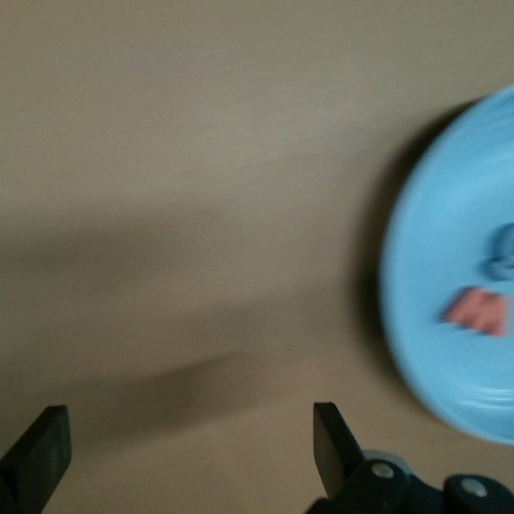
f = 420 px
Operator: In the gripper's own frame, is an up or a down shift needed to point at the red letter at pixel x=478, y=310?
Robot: up
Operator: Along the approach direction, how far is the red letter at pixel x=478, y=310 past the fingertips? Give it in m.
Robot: 0.066
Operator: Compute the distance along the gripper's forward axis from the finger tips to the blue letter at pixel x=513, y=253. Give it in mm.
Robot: 70
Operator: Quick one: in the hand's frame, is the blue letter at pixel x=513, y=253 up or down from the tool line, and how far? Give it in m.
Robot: up 0.055
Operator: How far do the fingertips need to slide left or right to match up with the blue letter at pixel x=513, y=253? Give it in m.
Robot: right 0.175
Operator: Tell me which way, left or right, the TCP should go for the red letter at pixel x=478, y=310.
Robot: right
